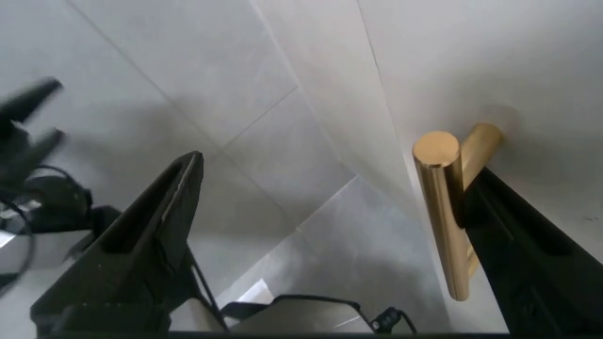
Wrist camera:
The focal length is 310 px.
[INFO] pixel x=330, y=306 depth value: 0.597 m
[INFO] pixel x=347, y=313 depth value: 0.574 m
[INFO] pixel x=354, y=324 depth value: 0.554 m
